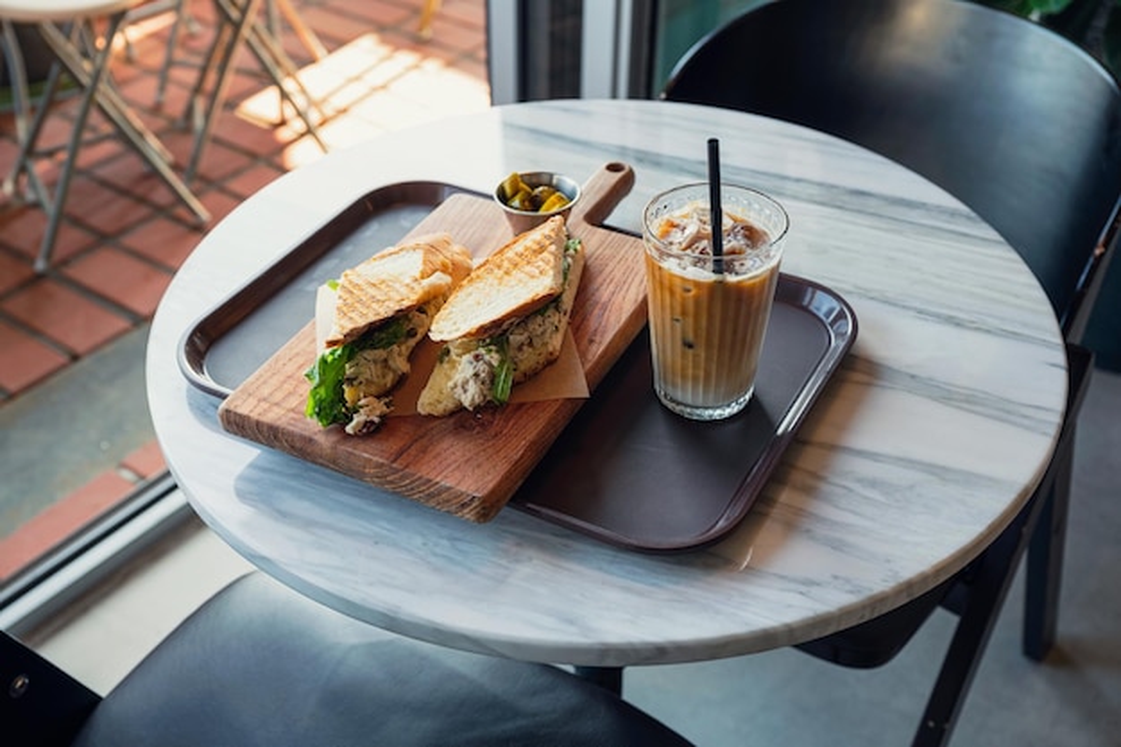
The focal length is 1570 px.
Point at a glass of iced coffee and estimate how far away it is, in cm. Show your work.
Pixel: (710, 294)
Edge pixels: (701, 420), (722, 185)
Span in the image = √((722 − 701)² + (420 − 185)²) = 236 px
Physical span ≈ 14.6 cm
Distance from the camera = focal length × physical span ÷ span in the image = 1570 × 14.6 ÷ 236 = 97.1 cm
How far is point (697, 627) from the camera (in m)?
0.875
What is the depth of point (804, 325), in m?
1.077
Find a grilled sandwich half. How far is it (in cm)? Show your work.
Pixel: (504, 321)
Edge pixels: (436, 414), (566, 228)
Span in the image = √((566 − 436)² + (414 − 228)²) = 227 px
Physical span ≈ 14.2 cm
Distance from the camera = focal length × physical span ÷ span in the image = 1570 × 14.2 ÷ 227 = 98.2 cm
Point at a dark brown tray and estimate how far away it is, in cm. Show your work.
Pixel: (620, 420)
Edge pixels: (217, 307), (781, 452)
Span in the image = √((781 − 217)² + (452 − 307)²) = 582 px
Physical span ≈ 37.1 cm
Distance from the camera = focal length × physical span ÷ span in the image = 1570 × 37.1 ÷ 582 = 100.1 cm
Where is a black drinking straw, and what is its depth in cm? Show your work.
Pixel: (715, 206)
Edge pixels: (713, 138), (718, 273)
Span in the image = √((718 − 713)² + (273 − 138)²) = 135 px
Physical span ≈ 8.1 cm
Distance from the camera = focal length × physical span ÷ span in the image = 1570 × 8.1 ÷ 135 = 94.2 cm
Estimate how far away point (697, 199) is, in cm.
102.4
